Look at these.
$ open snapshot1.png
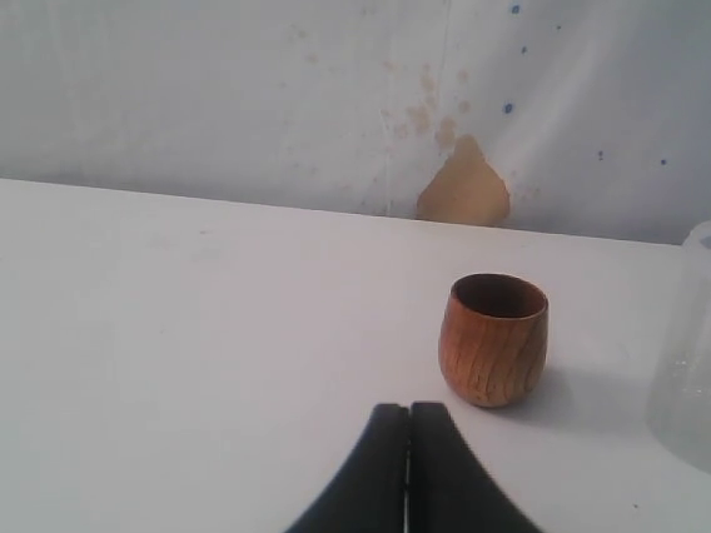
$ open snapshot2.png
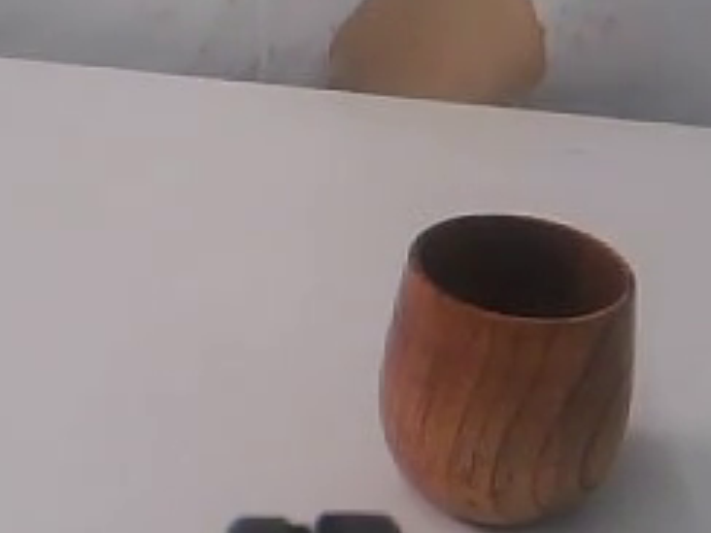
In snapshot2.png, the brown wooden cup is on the right.
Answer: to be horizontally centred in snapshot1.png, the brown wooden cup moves left.
